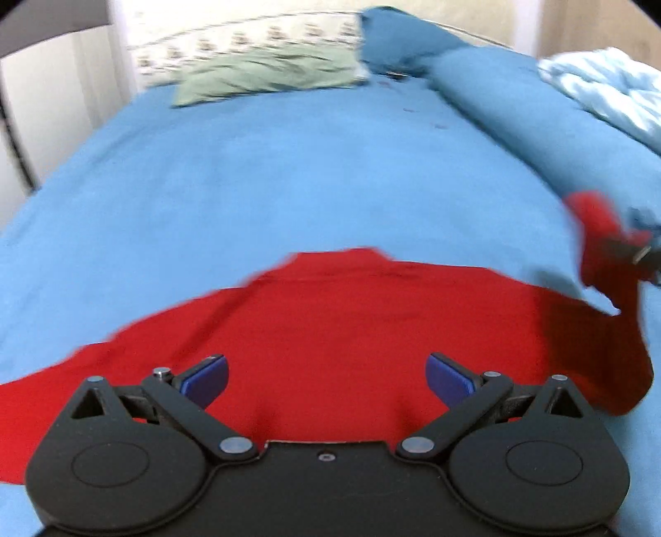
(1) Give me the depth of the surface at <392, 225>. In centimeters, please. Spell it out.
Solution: Thirty-eight centimetres
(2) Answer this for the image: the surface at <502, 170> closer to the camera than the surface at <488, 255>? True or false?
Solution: False
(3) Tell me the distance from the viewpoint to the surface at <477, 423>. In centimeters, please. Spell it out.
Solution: Seven centimetres
